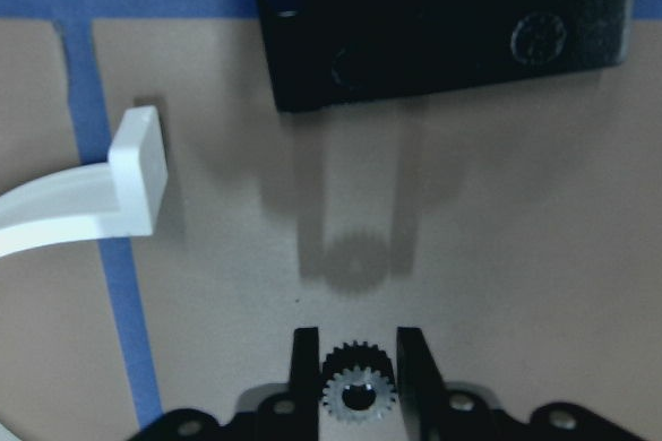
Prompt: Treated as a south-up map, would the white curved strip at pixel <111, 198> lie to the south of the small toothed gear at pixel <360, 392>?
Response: yes

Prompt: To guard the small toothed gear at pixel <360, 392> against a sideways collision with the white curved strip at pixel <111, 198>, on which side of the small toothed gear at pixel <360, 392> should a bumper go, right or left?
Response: left

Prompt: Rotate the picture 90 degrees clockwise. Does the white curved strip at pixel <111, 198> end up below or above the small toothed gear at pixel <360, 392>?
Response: above

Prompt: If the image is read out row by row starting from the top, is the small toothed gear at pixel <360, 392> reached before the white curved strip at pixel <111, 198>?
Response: no

